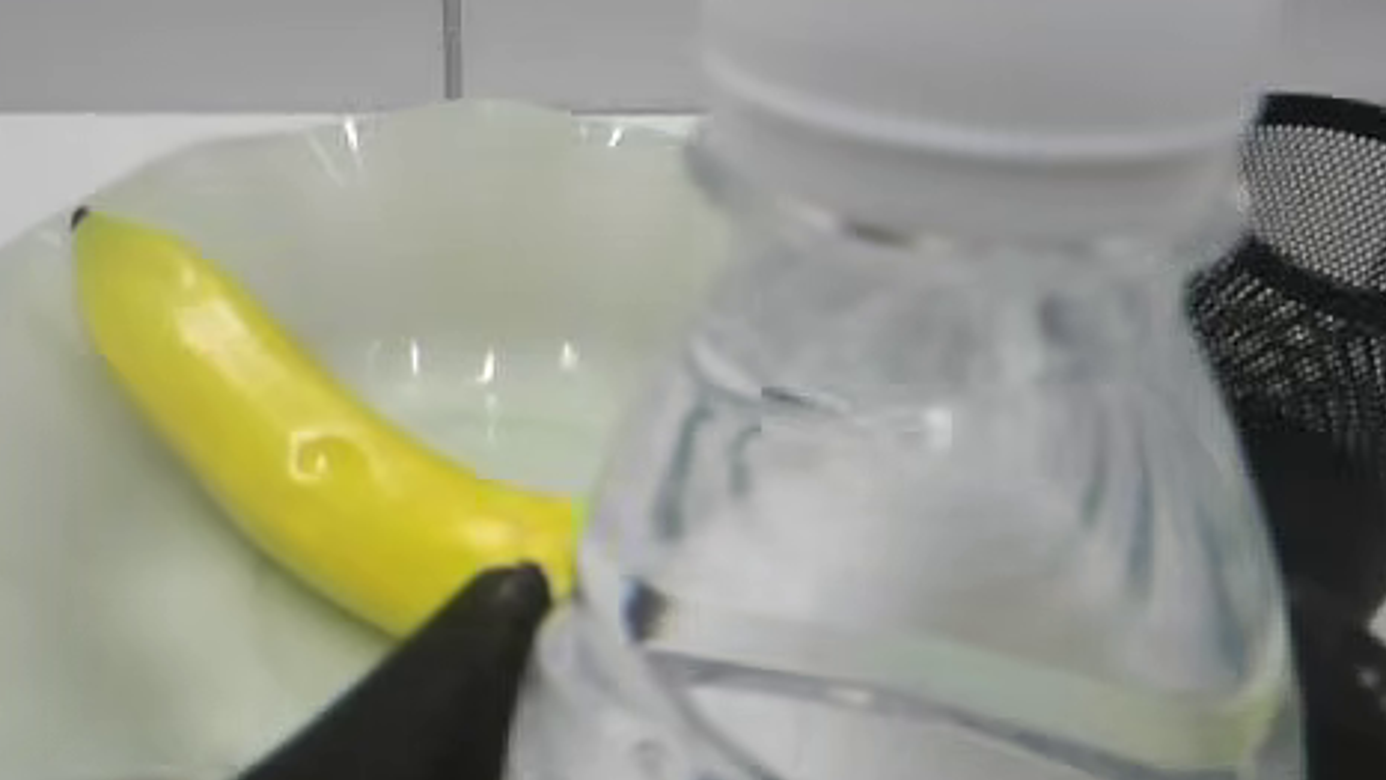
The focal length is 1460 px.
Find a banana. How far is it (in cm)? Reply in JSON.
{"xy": [364, 513], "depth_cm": 28.4}
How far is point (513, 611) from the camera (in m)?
0.106
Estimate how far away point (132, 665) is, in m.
0.279
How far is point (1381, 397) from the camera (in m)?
0.294
